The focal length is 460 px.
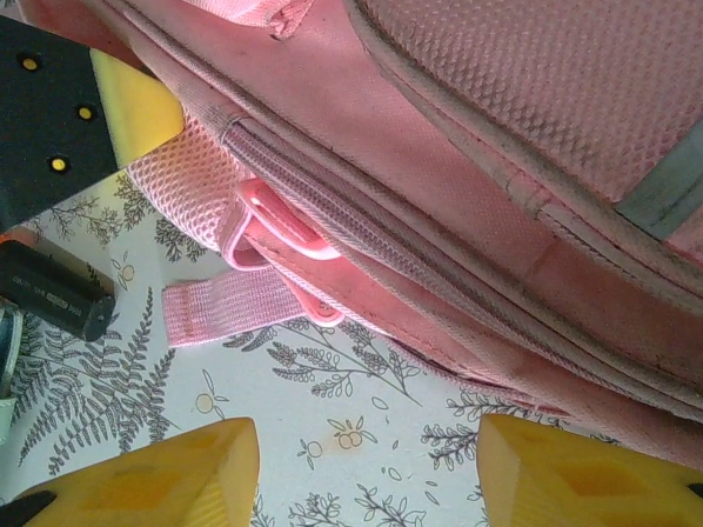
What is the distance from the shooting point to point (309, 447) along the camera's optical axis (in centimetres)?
16.8

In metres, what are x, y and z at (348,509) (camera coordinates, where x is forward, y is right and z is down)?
(0.159, -0.001, 0.086)

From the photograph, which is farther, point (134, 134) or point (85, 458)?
point (85, 458)

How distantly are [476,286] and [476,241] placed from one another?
10 mm

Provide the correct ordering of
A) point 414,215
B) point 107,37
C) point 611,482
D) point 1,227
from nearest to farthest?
point 611,482, point 414,215, point 1,227, point 107,37

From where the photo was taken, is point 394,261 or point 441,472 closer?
point 394,261

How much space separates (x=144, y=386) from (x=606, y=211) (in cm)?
19.2

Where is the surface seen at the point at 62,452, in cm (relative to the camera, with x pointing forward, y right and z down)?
(21.4, -13.4, 8.8)

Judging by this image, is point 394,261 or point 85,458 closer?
point 394,261

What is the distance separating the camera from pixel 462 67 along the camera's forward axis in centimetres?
9.8

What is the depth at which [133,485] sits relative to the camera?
7.2 centimetres

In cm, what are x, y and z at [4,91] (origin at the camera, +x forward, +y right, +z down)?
(12.3, -9.2, -4.6)

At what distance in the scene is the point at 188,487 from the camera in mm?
66

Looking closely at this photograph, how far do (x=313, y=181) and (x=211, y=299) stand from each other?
98mm

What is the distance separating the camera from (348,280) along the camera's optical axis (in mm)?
141

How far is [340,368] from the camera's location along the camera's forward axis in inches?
6.59

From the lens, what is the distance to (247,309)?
0.608ft

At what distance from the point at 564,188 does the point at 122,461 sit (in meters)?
0.094

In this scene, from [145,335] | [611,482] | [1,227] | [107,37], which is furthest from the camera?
[145,335]

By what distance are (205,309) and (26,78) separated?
0.101 meters

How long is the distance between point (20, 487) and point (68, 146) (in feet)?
0.599

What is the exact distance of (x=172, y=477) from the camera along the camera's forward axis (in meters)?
0.071

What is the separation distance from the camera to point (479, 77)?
3.81 inches
